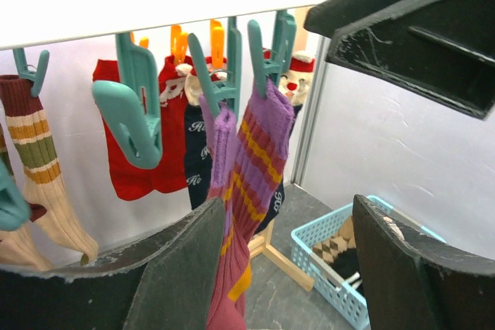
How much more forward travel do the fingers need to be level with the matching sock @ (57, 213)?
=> 112 millimeters
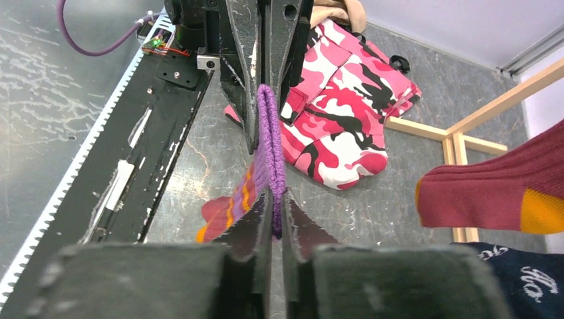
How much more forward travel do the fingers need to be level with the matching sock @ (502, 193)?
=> 57 millimeters
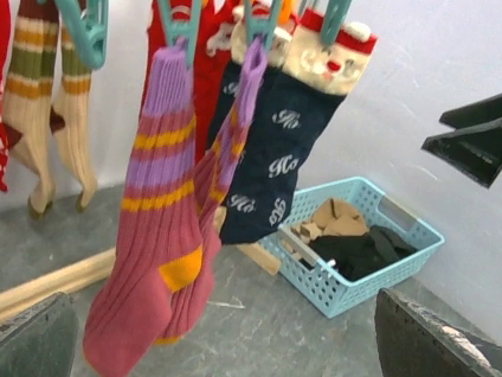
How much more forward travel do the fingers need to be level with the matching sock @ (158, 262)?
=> 165 millimeters
